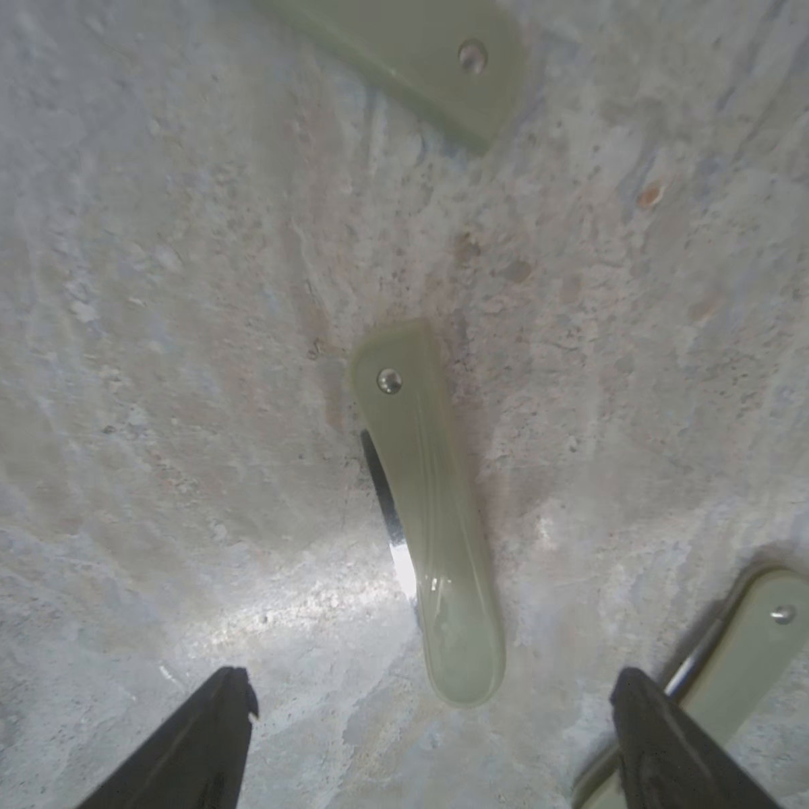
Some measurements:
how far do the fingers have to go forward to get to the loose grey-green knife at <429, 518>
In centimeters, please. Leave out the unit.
3.2
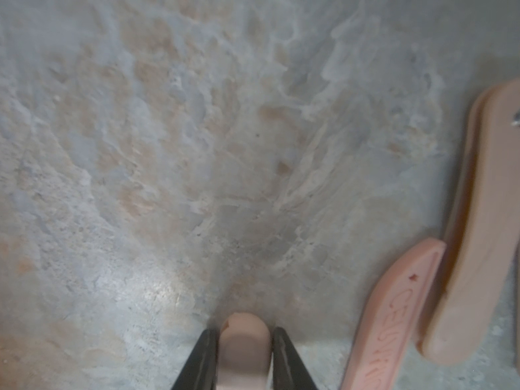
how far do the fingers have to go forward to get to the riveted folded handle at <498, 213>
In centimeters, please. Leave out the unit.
0.5
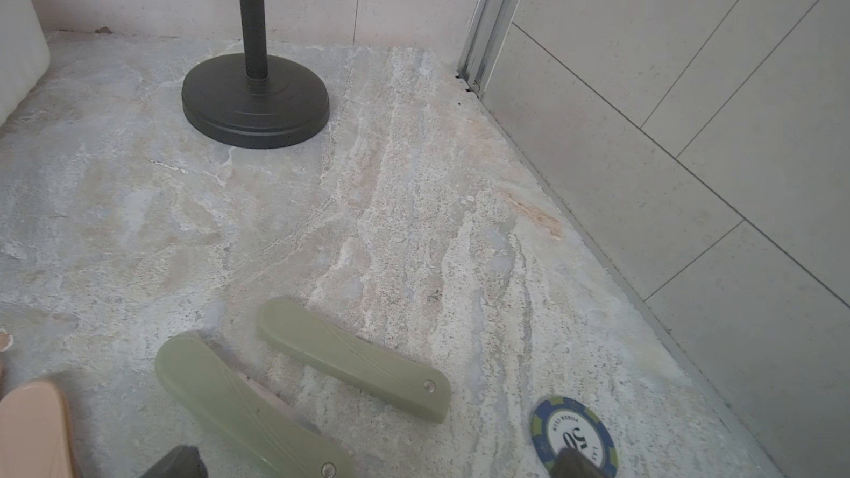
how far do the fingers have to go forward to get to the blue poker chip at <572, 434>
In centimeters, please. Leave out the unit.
6.1
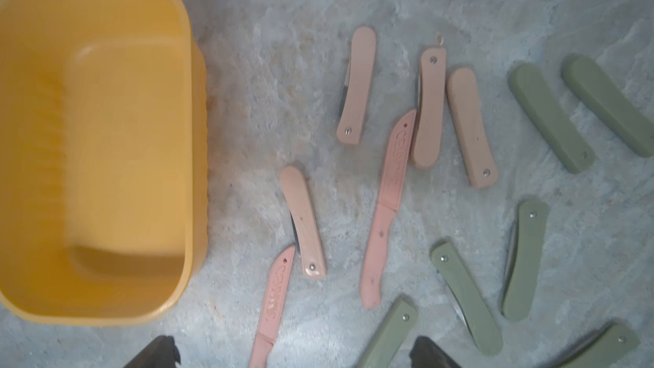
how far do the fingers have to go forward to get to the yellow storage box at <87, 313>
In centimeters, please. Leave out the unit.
8.4
